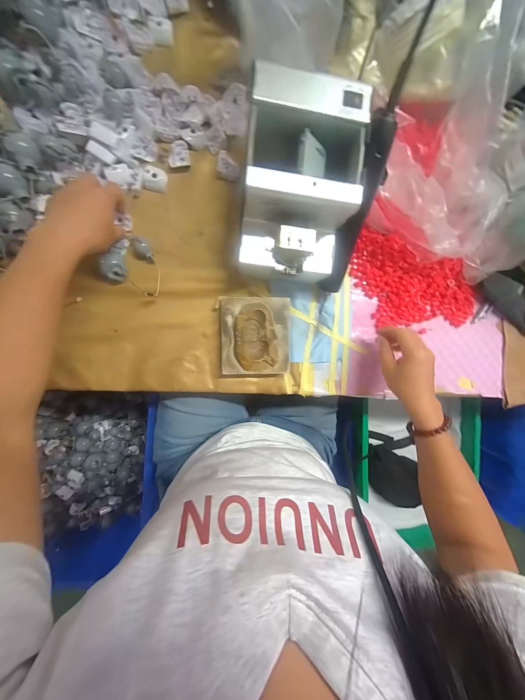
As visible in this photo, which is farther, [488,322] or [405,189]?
[488,322]

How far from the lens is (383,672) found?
0.136 metres

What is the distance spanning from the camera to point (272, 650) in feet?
0.471

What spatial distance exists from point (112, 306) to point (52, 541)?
2.317 ft

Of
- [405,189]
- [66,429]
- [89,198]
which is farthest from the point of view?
[66,429]

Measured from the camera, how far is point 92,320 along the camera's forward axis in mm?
368

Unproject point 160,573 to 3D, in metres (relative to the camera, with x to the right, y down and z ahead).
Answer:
(-0.068, 0.149, 0.167)

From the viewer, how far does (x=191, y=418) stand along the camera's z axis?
45.1cm

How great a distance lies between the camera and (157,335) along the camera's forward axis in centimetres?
38.3

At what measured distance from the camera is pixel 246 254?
1.040 feet

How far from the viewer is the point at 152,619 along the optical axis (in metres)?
0.148

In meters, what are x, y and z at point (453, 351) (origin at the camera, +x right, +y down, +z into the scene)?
(0.349, 0.002, 0.458)

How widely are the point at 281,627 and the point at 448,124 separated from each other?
2.011 ft

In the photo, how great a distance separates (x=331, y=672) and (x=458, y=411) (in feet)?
2.851

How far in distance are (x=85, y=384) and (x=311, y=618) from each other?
0.390 meters

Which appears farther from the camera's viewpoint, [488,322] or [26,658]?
[488,322]

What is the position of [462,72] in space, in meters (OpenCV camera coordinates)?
(0.273, -0.378, 0.342)

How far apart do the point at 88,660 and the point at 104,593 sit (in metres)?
0.028

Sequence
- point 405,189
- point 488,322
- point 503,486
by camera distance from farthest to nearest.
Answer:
1. point 503,486
2. point 488,322
3. point 405,189

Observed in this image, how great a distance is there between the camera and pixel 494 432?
854 millimetres

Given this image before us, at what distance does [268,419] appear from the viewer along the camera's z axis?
1.731 feet

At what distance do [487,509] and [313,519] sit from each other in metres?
0.263

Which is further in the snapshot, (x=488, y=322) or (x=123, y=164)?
(x=488, y=322)
